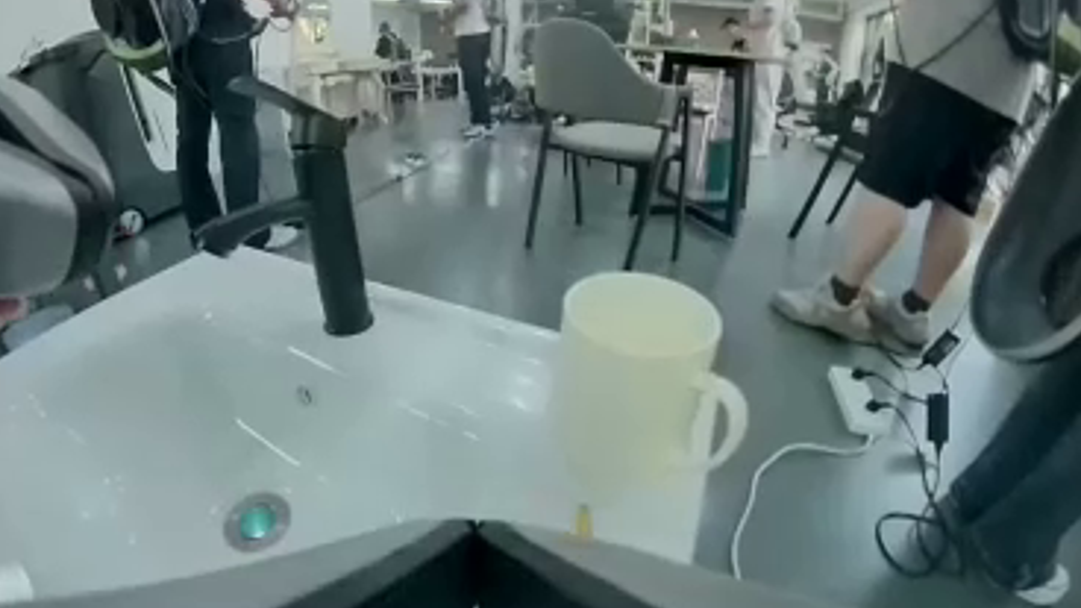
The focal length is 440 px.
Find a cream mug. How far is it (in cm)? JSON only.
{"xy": [635, 383], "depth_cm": 20.0}
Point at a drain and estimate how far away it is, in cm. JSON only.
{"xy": [257, 524], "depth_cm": 32.2}
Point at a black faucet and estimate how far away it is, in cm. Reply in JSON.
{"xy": [321, 189], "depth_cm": 31.0}
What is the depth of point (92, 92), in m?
1.575
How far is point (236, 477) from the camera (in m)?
0.353
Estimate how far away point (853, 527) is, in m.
0.633
